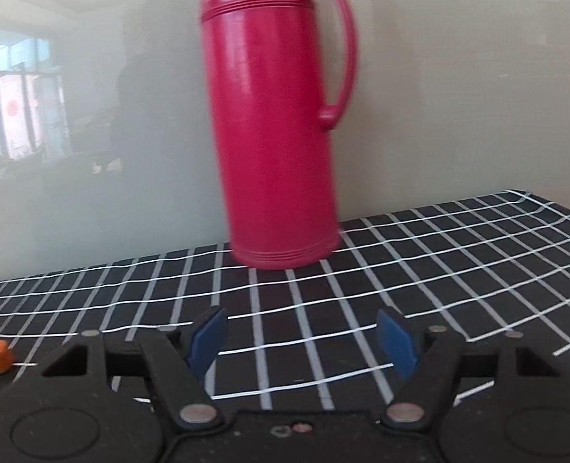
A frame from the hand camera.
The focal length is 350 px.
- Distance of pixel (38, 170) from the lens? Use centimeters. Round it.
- roughly 42 cm
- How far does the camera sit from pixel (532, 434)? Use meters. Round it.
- roughly 0.04 m
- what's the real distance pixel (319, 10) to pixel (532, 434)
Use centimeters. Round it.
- roughly 47 cm
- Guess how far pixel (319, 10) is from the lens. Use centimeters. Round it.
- roughly 39 cm
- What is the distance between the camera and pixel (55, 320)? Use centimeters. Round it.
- roughly 32 cm
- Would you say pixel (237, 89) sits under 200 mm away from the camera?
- no
